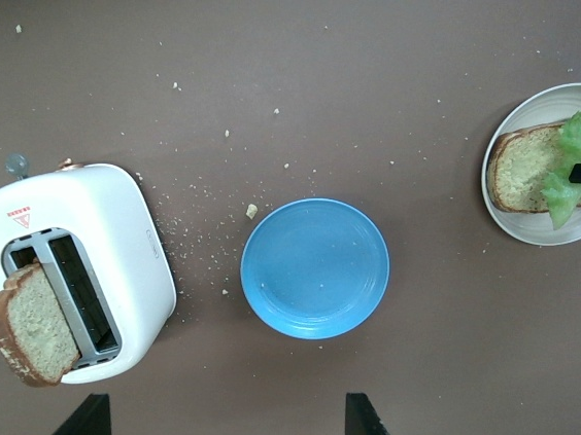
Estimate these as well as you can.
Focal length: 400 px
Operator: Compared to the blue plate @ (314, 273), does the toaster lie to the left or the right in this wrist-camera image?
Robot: left
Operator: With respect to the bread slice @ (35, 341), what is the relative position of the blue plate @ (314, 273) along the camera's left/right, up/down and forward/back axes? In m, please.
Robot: 0.282 to the right, 0.052 up, 0.192 forward
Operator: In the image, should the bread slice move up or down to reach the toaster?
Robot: up
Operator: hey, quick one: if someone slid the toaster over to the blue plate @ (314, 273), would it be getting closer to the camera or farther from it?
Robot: farther
